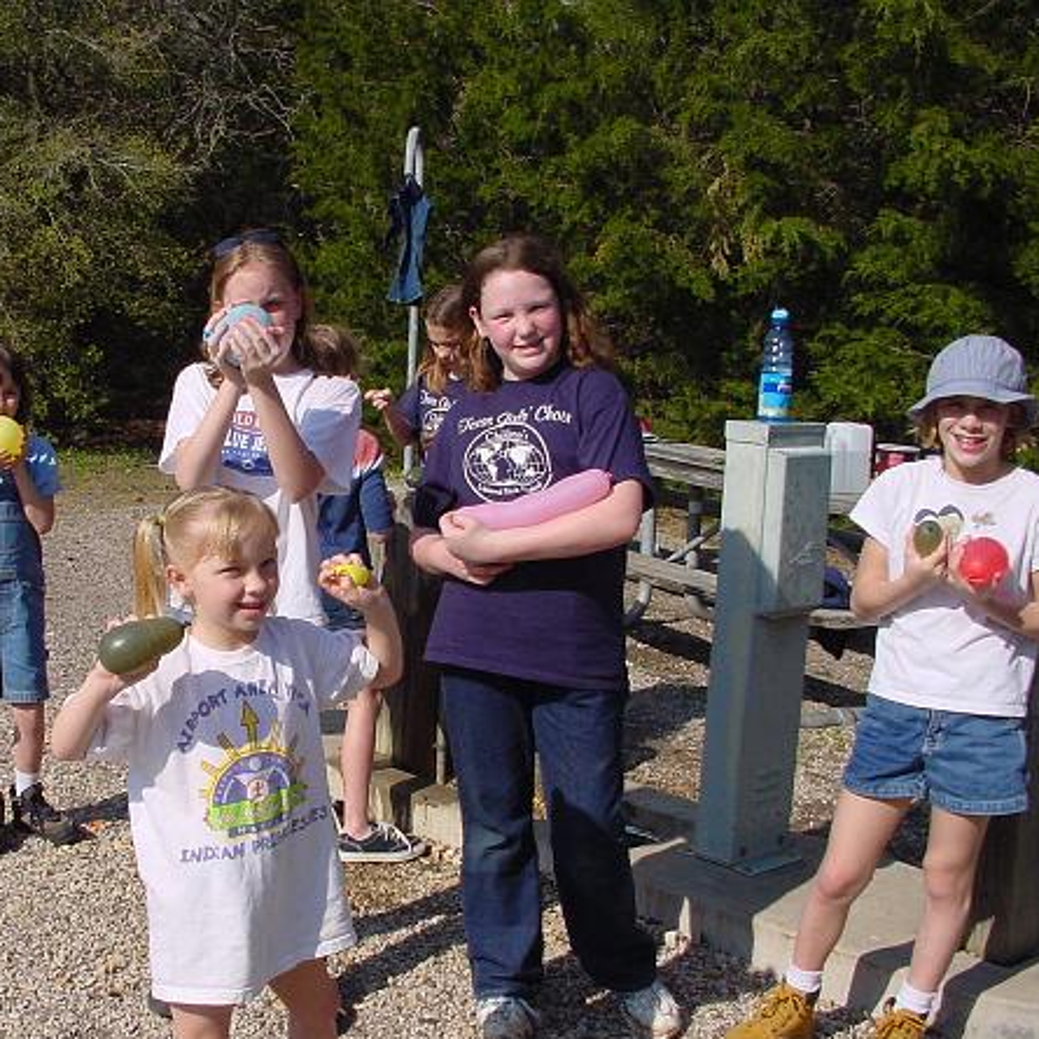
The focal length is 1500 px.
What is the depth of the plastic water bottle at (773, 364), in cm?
418.0
